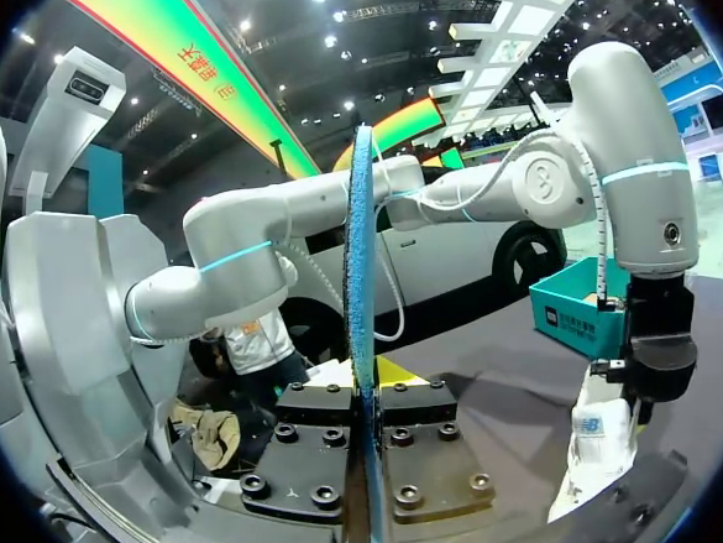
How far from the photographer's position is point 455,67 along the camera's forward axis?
4769 millimetres

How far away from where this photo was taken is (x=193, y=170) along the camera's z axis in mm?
5690

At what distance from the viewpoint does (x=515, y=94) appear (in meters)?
5.570

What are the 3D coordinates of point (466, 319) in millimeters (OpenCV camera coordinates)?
(1137, 529, 2659)

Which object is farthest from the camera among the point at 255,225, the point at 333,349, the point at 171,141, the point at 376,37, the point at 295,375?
the point at 171,141

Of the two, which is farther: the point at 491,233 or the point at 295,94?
the point at 295,94

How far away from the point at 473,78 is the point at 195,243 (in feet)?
25.194

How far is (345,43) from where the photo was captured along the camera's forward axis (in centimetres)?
400.6

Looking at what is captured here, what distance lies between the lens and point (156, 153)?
4487 mm

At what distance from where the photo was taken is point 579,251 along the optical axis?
304.1 cm

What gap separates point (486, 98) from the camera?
563.1 centimetres

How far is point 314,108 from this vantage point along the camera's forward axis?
576.2cm

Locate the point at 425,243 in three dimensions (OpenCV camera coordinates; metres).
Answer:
(0.643, -0.285, 2.568)

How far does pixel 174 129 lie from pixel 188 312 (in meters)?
6.526

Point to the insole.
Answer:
[362,288]

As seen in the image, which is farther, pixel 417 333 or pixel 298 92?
pixel 298 92

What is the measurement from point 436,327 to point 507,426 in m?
2.385

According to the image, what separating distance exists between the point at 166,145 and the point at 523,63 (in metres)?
9.623
